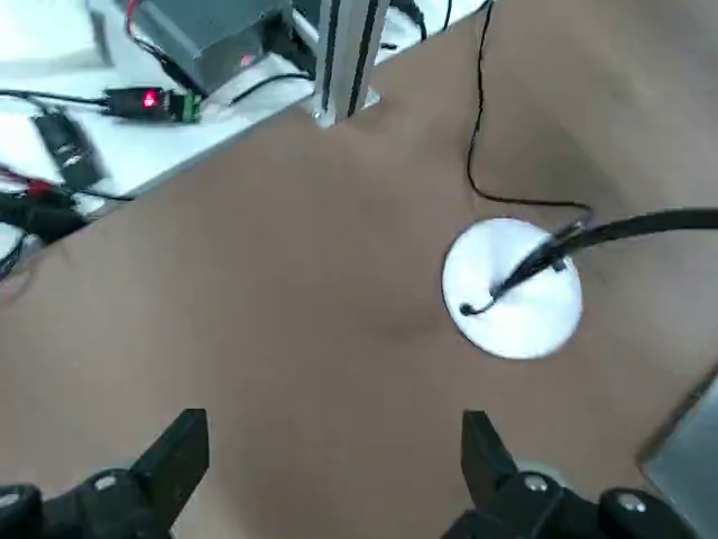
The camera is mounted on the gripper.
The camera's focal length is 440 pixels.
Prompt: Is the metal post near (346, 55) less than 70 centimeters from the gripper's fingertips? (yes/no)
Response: Yes.

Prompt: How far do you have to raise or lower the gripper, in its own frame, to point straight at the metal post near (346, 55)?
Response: Up: 20.6 centimeters.

